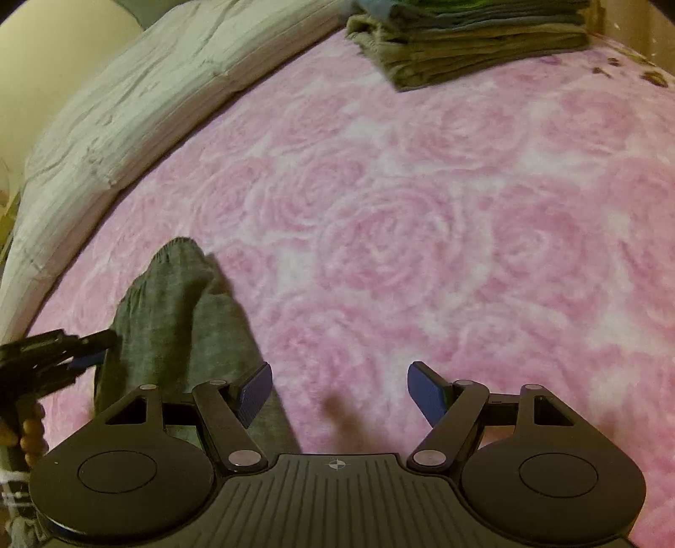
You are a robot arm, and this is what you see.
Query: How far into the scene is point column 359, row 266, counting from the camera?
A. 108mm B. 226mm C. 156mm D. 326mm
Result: B.
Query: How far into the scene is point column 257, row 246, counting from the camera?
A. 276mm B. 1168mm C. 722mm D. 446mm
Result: A.
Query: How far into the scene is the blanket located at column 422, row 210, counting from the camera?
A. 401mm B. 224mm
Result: B.
